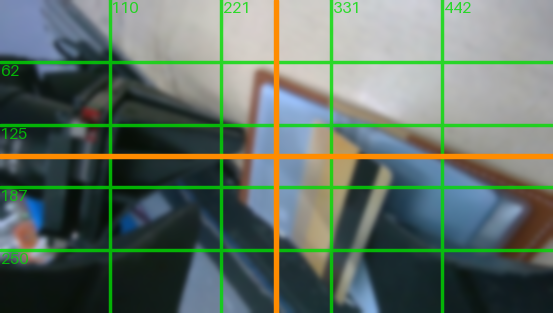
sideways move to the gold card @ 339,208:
right by 3.0 cm
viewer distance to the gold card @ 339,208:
14.0 cm
